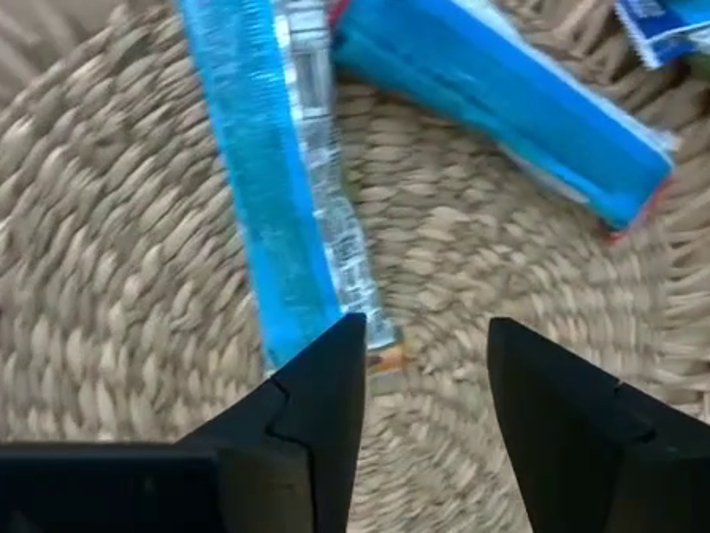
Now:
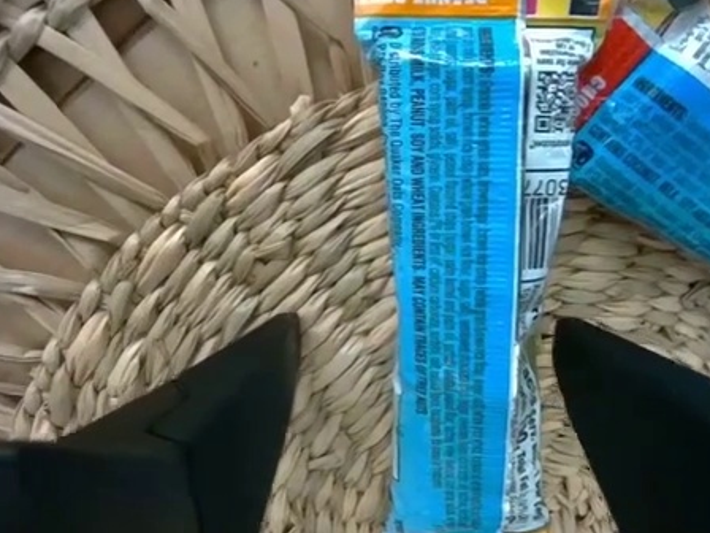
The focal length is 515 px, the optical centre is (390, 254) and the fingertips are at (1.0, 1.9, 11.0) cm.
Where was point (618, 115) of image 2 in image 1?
[360, 3]
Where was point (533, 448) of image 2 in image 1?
[359, 265]
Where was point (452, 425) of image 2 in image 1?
[283, 248]
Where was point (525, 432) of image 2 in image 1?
[348, 252]
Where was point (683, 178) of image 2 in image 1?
[418, 49]
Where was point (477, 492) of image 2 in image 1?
[320, 305]
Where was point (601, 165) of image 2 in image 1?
[356, 45]
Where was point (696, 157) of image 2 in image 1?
[424, 32]
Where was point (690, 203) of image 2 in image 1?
[427, 69]
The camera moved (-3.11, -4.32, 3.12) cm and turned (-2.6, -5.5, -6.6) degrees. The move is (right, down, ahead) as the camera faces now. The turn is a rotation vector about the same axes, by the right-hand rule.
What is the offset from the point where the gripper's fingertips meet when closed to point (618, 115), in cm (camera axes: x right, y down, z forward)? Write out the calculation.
Match in image 1: (360, 3)
Lens distortion: small
With the camera's turn undone = (360, 3) rotated by (2.6, 5.5, 6.6) degrees = (440, -26)
Shift in x = 440 - 618 = -178 px
Pixels from centre = 440 - 390 = 50 px
Depth = (focal length * move right - pixels from centre * move ahead) / shift = (515 * (-3.11) - 50 * 3.12) / (-178) = (-1601.65 - 156) / (-178) = -1757.65 / (-178) = 9.9 cm
Right of the camera = (x - centre x) * depth / focal length = (618 - 390) * 9.9 / 515 = 4.4 cm
Down from the camera = (y - centre y) * depth / focal length = (115 - 254) * 9.9 / 515 = -2.7 cm
Offset = (right, down, depth) - fingertips = (4.4, -2.7, 9.9) - (1.0, 1.9, 11.0) = (3.4, -4.6, -1.1) cm
Would the fingertips close on that exact spot? no
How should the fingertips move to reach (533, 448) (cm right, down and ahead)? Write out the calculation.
Match in image 1: (359, 265)
Lens distortion: small
With the camera's turn undone = (359, 265) rotated by (2.6, 5.5, 6.6) degrees = (409, 241)
Shift in y = 241 - 448 = -207 px
Pixels from centre = 241 - 254 = -13 px
Depth = (focal length * move down - pixels from centre * move ahead) / shift = (515 * (-4.32) - (-13) * 3.12) / (-207) = (-2224.8 - (-40.56)) / (-207) = -2184.24 / (-207) = 10.6 cm
Right of the camera = (x - centre x) * depth / focal length = (533 - 390) * 10.6 / 515 = 2.9 cm
Down from the camera = (y - centre y) * depth / focal length = (448 - 254) * 10.6 / 515 = 4.0 cm
Offset = (right, down, depth) - fingertips = (2.9, 4.0, 10.6) - (1.0, 1.9, 11.0) = (1.9, 2.1, -0.4) cm
Would the fingertips close on that exact spot? no
